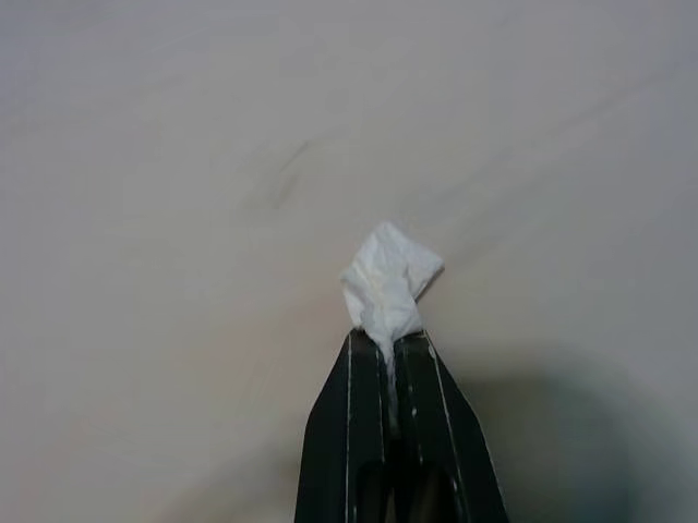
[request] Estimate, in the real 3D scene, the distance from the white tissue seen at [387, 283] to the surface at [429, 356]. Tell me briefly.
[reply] It's about 0.9 inches.
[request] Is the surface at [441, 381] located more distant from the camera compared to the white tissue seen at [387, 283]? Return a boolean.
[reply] false
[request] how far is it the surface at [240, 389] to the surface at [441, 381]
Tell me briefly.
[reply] It comes to 2.0 inches.
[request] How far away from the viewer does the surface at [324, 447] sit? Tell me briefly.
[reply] 2.7 inches from the camera.
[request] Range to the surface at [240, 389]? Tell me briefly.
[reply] It's about 4.1 inches away.
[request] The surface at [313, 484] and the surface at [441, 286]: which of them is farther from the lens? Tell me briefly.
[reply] I think the surface at [441, 286].
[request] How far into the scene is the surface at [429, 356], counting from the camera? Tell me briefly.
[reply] That's 3.3 inches.
